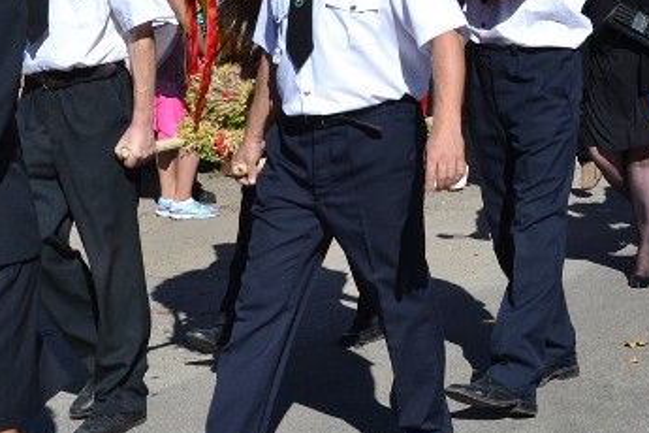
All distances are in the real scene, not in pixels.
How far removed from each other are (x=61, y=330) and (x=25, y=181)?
2228 mm

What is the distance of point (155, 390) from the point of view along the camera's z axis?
6980 millimetres

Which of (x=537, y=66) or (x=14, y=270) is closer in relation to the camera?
(x=14, y=270)

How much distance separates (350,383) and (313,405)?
0.32 m

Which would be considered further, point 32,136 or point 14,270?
point 32,136

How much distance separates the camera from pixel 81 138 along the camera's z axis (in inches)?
246

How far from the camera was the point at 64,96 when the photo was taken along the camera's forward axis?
625cm

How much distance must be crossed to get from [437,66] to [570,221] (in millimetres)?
4932

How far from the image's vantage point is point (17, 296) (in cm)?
441

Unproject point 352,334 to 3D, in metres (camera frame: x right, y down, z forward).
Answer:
(0.12, 0.47, 7.53)

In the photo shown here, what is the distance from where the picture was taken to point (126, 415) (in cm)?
648

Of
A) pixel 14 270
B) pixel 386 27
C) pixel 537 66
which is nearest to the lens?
pixel 14 270

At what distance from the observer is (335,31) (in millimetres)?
5457

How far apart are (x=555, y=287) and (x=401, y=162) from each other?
124 centimetres

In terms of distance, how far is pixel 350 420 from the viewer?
21.4 ft

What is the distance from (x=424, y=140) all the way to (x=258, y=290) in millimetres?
740

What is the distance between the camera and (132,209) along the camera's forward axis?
6436mm

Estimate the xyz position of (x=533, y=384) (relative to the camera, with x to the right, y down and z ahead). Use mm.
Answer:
(724, 584, 6430)

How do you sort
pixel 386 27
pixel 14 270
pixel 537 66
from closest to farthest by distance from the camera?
pixel 14 270 < pixel 386 27 < pixel 537 66

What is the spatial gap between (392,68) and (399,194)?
0.38 metres

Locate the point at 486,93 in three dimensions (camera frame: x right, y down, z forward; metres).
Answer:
(0.58, -0.44, 6.62)

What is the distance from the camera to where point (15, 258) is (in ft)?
14.4
